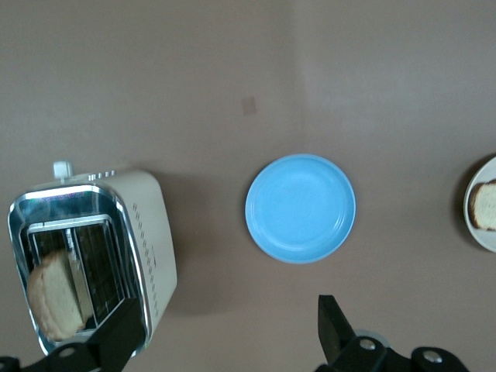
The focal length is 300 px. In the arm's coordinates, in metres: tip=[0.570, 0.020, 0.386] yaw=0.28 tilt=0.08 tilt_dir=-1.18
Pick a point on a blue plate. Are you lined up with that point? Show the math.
Blue plate: at (300, 207)
Spot straight below the gripper: (243, 188)
Gap right in the picture ~ 0.105 m
Gap up in the picture ~ -0.037 m
Picture right, in the arm's axes = (cos(yaw), sin(yaw)) = (cos(0.28), sin(0.28)) = (0.961, 0.276)
Picture up, in the arm's axes = (-sin(yaw), cos(yaw)) = (-0.276, 0.961)
Move = gap right * picture right + gap up * picture up = 0.105 * (0.961, 0.276) + (-0.037) * (-0.276, 0.961) = (0.111, -0.007) m
Target = tip + move = (0.570, 0.020) + (0.111, -0.007) = (0.681, 0.013) m
Length of the move = sqrt(0.111**2 + (-0.007)**2) = 0.111 m
Lined up (within 0.02 m)? 0.111 >= 0.02, so no
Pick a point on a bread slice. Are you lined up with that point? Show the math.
Bread slice: at (52, 298)
Spot straight below the gripper: (243, 188)
Gap right in the picture ~ -0.222 m
Gap up in the picture ~ -0.090 m
Picture right, in the arm's axes = (cos(yaw), sin(yaw)) = (cos(0.28), sin(0.28)) = (0.961, 0.276)
Picture up, in the arm's axes = (-sin(yaw), cos(yaw)) = (-0.276, 0.961)
Move = gap right * picture right + gap up * picture up = -0.222 * (0.961, 0.276) + (-0.090) * (-0.276, 0.961) = (-0.189, -0.148) m
Target = tip + move = (0.570, 0.020) + (-0.189, -0.148) = (0.381, -0.128) m
Length of the move = sqrt((-0.189)**2 + (-0.148)**2) = 0.240 m
Lined up (within 0.02 m)? 0.240 >= 0.02, so no
